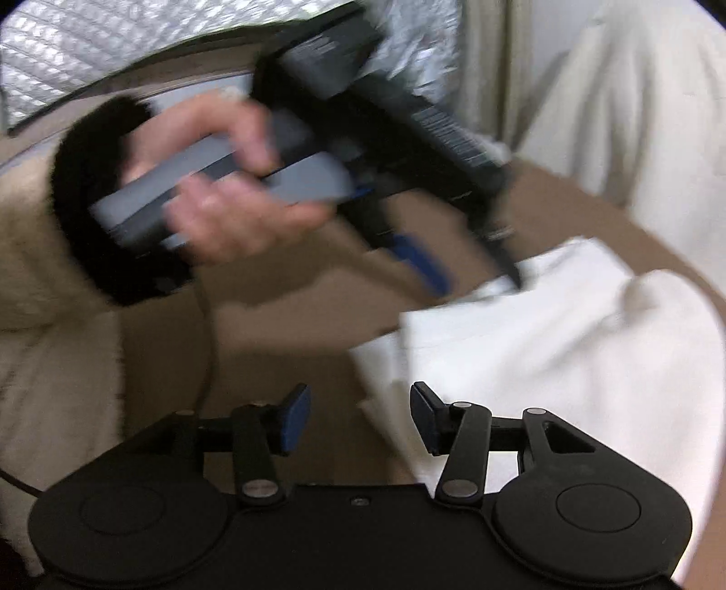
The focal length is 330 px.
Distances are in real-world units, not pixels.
The segment joining point (483, 352) and point (639, 388) has a length of 145 mm.
Of point (538, 251) and point (639, 388), the one with the larger depth is point (538, 251).
Seen from the camera, point (545, 426) lies at a depth of 82 mm.
The vector from point (505, 63) to point (604, 547) has a length of 1407 mm.
Straight-line distance, point (538, 251) to point (545, 426): 328 mm.
